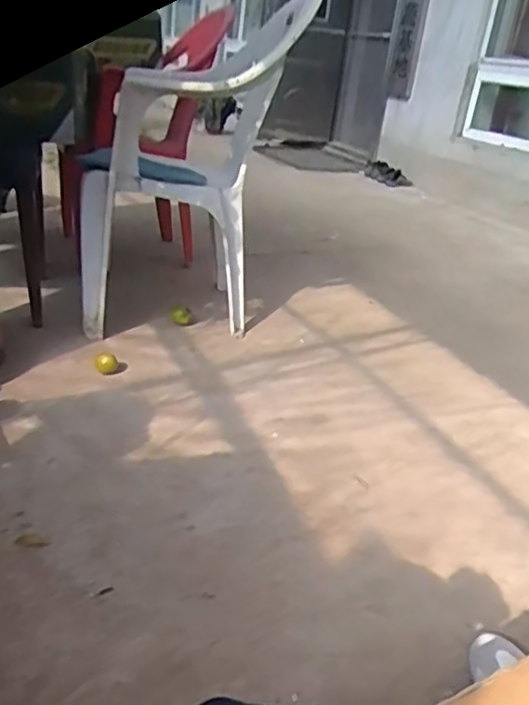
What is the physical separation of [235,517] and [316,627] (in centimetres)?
24.6

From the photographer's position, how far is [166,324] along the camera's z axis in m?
1.785

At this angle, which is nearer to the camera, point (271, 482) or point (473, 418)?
point (271, 482)

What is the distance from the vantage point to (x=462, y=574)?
100.4 cm

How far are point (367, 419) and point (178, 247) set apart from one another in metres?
1.302

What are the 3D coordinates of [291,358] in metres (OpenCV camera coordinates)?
(0.074, 0.017, 1.721)

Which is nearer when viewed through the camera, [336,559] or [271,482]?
[336,559]

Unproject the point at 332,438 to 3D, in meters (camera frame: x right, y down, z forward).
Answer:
(0.143, 0.182, 1.325)

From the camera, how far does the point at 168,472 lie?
1.175m

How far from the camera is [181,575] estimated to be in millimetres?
911

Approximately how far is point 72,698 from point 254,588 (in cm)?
27.9

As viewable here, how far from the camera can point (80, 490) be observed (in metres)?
1.124

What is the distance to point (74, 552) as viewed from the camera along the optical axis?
947mm

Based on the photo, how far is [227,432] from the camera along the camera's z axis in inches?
51.60

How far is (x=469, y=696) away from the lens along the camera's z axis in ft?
1.649

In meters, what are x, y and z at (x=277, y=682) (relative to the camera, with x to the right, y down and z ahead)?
(0.017, 0.419, 0.787)

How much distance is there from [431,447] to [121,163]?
982 millimetres

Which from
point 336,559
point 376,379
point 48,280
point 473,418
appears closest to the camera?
point 336,559

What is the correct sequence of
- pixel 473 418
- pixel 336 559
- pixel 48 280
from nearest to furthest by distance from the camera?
pixel 336 559
pixel 473 418
pixel 48 280

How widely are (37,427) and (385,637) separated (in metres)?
0.753

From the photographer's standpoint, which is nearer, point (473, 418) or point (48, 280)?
point (473, 418)

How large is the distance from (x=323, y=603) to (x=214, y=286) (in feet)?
4.850

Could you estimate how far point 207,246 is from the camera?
2315 mm
